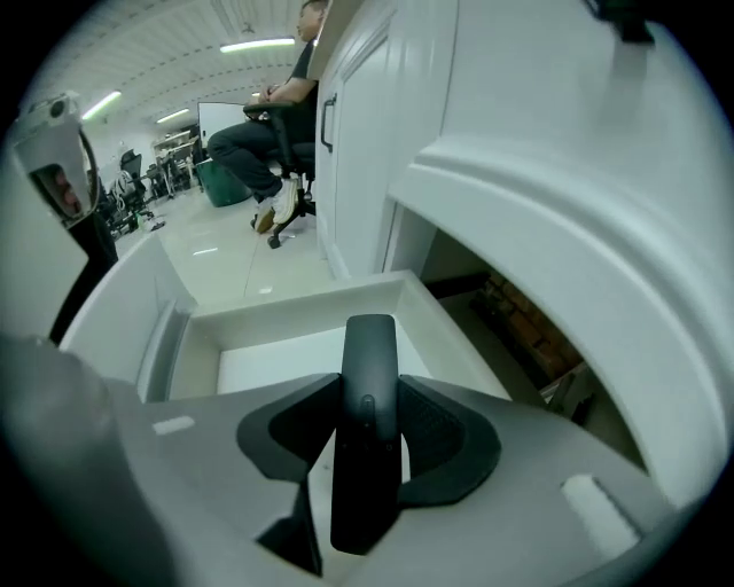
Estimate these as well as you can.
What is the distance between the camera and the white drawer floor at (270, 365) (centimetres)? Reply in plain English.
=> Looking through the camera, the white drawer floor at (270, 365) is about 15.4 centimetres away.
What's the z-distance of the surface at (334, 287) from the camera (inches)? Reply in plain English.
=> Looking through the camera, the surface at (334, 287) is about 6.5 inches away.
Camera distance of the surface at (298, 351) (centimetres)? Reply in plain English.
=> The surface at (298, 351) sits 17.0 centimetres from the camera.
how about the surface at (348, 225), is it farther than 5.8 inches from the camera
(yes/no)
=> yes
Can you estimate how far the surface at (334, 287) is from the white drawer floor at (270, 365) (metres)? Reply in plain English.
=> The Euclidean distance from the white drawer floor at (270, 365) to the surface at (334, 287) measures 0.104 metres.
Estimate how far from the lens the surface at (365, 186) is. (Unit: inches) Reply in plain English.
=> The z-distance from the camera to the surface at (365, 186) is 7.4 inches.
